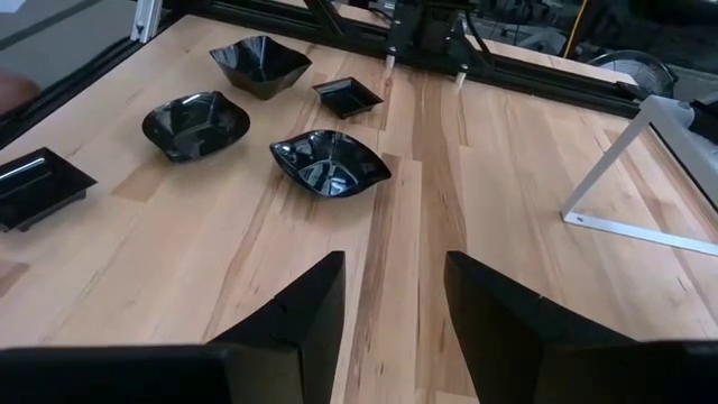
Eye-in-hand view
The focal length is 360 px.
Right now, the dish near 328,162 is 9.6 inches from the gripper tips.
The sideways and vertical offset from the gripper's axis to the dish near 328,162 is 1.8 inches to the left and 1.2 inches down.
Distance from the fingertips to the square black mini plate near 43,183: 12.1 inches.
